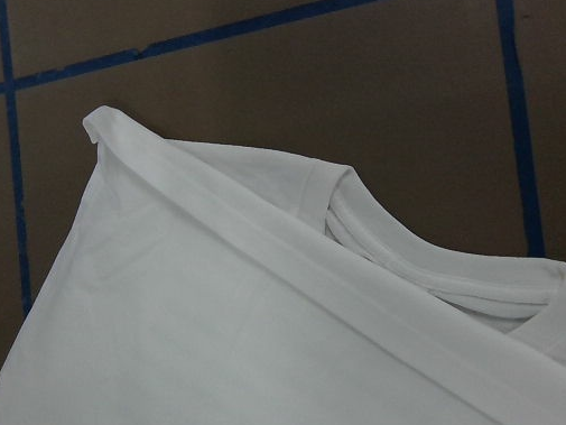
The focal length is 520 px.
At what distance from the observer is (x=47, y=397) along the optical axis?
0.419m

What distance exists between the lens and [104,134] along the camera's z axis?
1.340 ft

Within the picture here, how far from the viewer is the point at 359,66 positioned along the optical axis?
1.182 feet

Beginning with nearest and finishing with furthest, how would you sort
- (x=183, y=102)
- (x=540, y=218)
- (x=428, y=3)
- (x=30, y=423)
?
(x=540, y=218) → (x=428, y=3) → (x=183, y=102) → (x=30, y=423)

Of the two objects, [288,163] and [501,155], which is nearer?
[501,155]

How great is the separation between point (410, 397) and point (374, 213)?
0.408 ft

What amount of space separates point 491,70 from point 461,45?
0.025 meters

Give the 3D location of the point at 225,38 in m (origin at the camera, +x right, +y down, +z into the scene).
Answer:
(-0.042, -0.129, 0.387)

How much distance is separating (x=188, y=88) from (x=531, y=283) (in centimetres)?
27.3

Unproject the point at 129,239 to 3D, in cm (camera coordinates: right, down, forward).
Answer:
(-12.0, 2.1, 40.2)

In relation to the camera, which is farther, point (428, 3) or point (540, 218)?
point (428, 3)

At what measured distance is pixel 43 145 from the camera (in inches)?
16.90

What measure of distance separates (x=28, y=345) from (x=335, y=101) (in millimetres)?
318

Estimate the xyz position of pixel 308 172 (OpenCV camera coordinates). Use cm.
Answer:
(1.8, -2.8, 36.5)

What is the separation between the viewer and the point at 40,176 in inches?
16.89

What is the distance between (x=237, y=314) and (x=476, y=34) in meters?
0.250

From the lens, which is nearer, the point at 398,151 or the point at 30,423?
the point at 398,151

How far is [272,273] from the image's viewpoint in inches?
14.63

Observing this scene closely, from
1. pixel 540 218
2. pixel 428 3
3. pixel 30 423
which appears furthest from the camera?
pixel 30 423

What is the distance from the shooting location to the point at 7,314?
0.436m

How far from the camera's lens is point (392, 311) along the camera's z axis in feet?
1.139

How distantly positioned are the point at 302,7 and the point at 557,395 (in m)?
0.305

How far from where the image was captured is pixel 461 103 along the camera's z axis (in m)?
0.341
